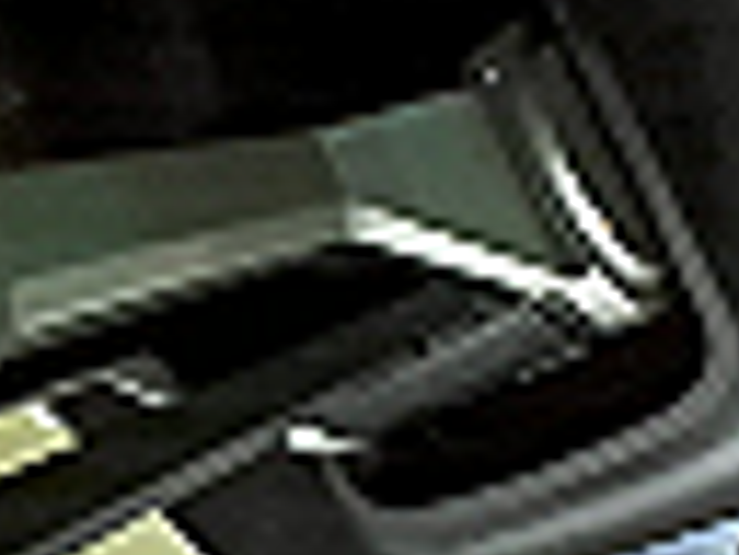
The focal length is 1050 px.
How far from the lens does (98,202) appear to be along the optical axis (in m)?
0.24

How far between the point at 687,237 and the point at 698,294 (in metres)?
0.02

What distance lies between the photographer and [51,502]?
218mm

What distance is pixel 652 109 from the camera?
0.42 m

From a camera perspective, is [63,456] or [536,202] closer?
[63,456]

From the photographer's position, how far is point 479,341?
38.7cm

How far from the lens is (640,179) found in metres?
0.39

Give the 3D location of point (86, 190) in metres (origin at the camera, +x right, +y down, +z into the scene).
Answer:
(-0.058, -0.018, 0.240)

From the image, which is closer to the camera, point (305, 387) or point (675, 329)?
point (305, 387)

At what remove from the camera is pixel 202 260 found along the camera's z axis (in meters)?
0.26

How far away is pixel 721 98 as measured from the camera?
1.316ft

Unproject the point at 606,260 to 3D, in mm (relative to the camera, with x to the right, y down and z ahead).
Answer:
(85, -6, 369)

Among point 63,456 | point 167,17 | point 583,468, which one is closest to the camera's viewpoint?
point 63,456

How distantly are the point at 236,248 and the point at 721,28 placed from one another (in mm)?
232

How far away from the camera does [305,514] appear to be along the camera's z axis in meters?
0.55

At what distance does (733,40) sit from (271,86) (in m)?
0.25

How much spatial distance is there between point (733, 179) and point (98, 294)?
0.26 meters

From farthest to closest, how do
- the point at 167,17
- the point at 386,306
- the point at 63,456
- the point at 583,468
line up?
1. the point at 167,17
2. the point at 583,468
3. the point at 386,306
4. the point at 63,456

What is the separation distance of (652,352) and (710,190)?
0.07 metres

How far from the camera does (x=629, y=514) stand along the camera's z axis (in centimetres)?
43.4

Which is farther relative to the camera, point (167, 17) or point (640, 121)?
point (167, 17)

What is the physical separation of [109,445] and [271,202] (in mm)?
80

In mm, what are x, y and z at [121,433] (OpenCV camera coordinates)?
(-52, 34, 240)
